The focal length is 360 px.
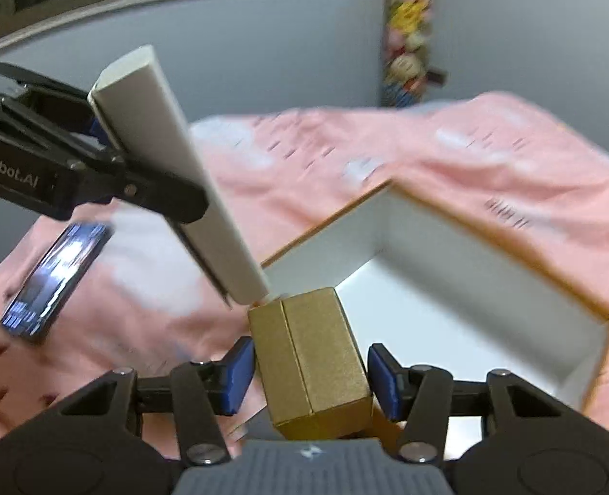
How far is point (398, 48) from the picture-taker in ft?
5.70

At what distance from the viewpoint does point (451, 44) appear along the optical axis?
1.56 metres

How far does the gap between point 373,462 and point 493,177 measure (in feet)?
1.91

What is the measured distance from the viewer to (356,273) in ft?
1.39

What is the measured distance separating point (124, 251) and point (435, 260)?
1.121 feet

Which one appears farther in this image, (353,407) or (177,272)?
(177,272)

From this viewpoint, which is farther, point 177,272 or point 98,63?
point 98,63

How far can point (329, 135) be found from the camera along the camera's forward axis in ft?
2.16

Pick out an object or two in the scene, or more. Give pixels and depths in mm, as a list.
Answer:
- gold box (313, 363): 120 mm
- pink duvet (487, 164): 544 mm
- phone (53, 275): 321 mm

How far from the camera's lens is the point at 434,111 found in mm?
837

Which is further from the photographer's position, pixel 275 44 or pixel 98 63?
pixel 275 44

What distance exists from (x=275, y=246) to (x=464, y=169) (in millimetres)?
345

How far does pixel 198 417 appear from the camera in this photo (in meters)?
0.07

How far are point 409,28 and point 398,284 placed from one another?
5.850 feet

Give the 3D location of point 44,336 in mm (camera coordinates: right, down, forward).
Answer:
(-256, 83, 278)

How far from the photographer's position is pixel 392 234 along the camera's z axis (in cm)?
41.1

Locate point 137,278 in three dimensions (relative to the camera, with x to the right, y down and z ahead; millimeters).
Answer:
(-171, 30, 339)

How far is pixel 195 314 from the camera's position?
339mm
